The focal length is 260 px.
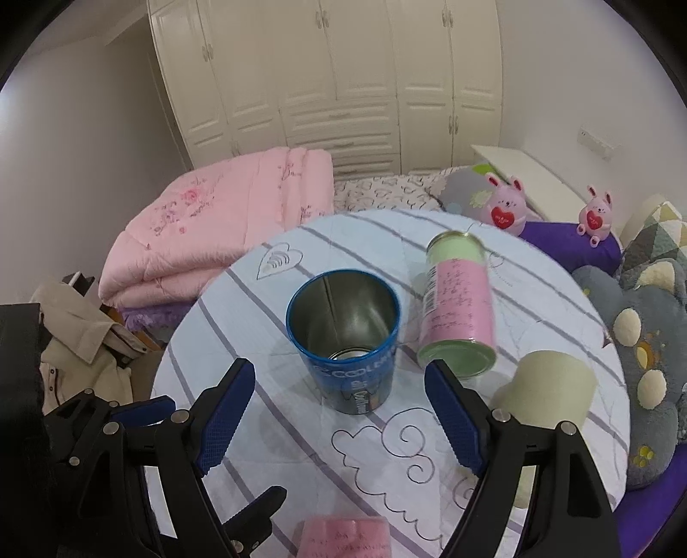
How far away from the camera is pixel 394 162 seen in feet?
5.64

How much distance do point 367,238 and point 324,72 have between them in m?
1.59

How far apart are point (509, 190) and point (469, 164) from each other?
61.03 inches

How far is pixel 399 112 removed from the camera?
1432mm

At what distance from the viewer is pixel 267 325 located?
0.916ft

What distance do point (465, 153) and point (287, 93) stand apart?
1325 millimetres

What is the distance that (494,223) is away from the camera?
19.90 inches

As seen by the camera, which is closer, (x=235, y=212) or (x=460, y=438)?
(x=460, y=438)

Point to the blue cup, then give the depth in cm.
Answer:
(345,338), 21.1 cm

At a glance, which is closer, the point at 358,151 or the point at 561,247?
the point at 561,247

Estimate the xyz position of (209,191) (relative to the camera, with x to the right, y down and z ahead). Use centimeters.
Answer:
(-55.5, -44.0, 98.0)

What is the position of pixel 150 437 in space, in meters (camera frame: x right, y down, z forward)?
(-0.061, 0.046, 0.060)

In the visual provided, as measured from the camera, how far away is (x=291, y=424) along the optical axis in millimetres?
205

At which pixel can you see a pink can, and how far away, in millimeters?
(457, 309), 187 millimeters

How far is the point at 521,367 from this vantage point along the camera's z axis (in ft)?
0.53

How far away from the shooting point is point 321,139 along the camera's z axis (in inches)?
63.47

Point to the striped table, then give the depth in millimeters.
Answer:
(536, 292), 250 millimeters

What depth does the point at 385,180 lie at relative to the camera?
1.38 m

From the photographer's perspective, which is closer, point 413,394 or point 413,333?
point 413,394

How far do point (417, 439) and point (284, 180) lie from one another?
104.2 centimetres
